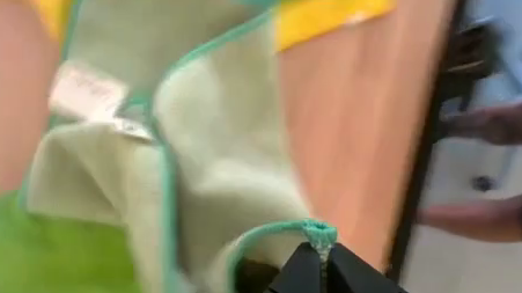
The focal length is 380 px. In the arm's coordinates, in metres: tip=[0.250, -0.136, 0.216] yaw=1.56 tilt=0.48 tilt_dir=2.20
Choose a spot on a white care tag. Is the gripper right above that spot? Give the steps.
White care tag: at (89, 94)
Spot straight below the gripper: (220, 217)
Error right in the picture ~ -0.077 m
Error up in the picture ~ 0.087 m
Picture right, in the arm's axes = (cos(yaw), sin(yaw)) = (cos(1.56), sin(1.56)) = (0.011, 1.000)
Picture up, in the arm's axes = (-sin(yaw), cos(yaw)) = (-1.000, 0.011)
Move = error right * picture right + error up * picture up = -0.077 * (0.011, 1.000) + 0.087 * (-1.000, 0.011) = (-0.088, -0.076) m
New position = tip + move = (0.250, -0.136) + (-0.088, -0.076) = (0.162, -0.212) m
Length of the move = sqrt((-0.088)**2 + (-0.076)**2) = 0.116 m
Lined up (within 0.02 m)? 0.116 >= 0.02, so no
